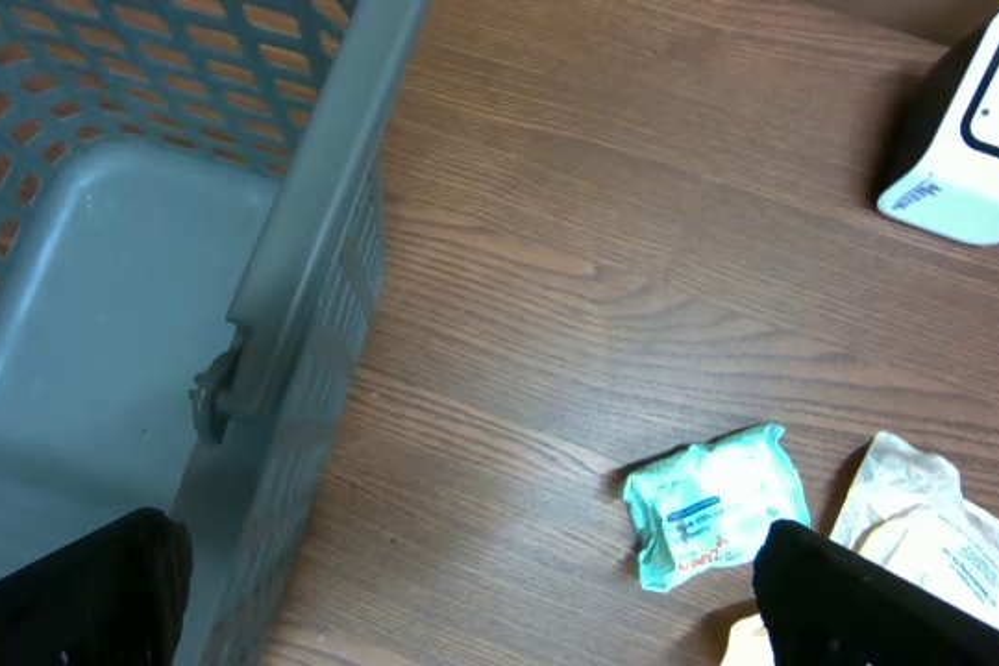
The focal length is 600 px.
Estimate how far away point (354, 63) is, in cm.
17.0
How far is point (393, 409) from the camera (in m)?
0.400
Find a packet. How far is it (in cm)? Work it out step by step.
Position in the image: (709, 496)
Edges: (638, 532), (798, 475)
Size in the image = sqrt((798 - 638)^2 + (532 - 475)^2) = 170 px
Physical size ≈ 10.6 cm
Distance = focal length * physical size / size in the image = 600 * 10.6 / 170 = 37.4 cm
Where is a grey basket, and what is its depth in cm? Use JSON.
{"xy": [97, 123], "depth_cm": 37.7}
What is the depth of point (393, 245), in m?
0.420
